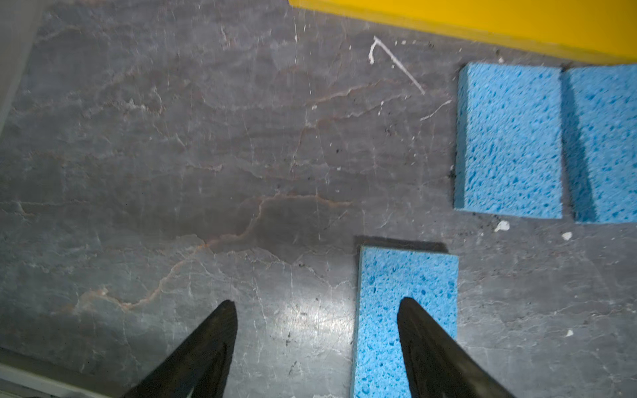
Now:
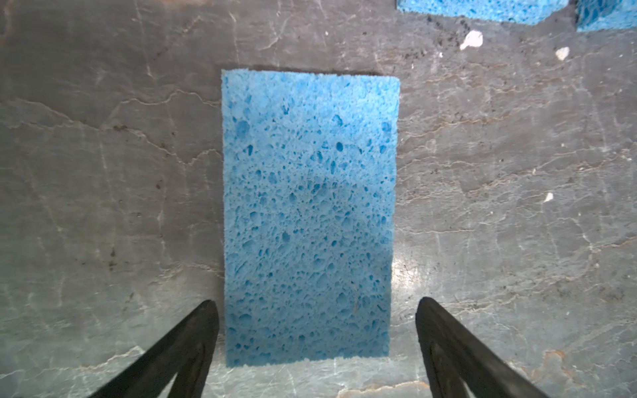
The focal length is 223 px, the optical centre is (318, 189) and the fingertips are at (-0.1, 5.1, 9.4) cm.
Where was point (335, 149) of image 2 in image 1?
[421, 293]
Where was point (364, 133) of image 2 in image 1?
[437, 285]
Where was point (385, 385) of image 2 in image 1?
out of view
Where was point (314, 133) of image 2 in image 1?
[409, 283]
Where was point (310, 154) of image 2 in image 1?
[406, 294]
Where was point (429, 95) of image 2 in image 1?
[475, 258]
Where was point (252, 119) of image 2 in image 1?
[376, 273]
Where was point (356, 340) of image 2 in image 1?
out of view
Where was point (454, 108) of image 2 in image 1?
[492, 266]
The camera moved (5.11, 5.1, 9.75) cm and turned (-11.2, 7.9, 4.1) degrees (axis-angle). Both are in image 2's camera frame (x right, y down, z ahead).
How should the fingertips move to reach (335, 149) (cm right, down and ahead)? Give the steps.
In image 1: (421, 293)
Lens distortion: small, but non-square pixels can throw off triangulation
Depth ≈ 9.7 cm
Right of the camera ≈ 0.8 cm
Down from the camera ≈ -1.6 cm
From the fingertips = (right, down, depth) − fingertips = (0.8, -1.6, 9.7) − (-0.1, 5.1, 9.4) = (0.9, -6.7, 0.3) cm
Would closing now pinch that exact spot? no
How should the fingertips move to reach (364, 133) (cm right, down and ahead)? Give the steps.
In image 1: (437, 285)
Lens distortion: small, but non-square pixels can throw off triangulation
Depth ≈ 9.8 cm
Right of the camera ≈ 2.0 cm
Down from the camera ≈ -2.3 cm
From the fingertips = (right, down, depth) − fingertips = (2.0, -2.3, 9.8) − (-0.1, 5.1, 9.4) = (2.1, -7.4, 0.4) cm
Would closing now pinch that exact spot? no
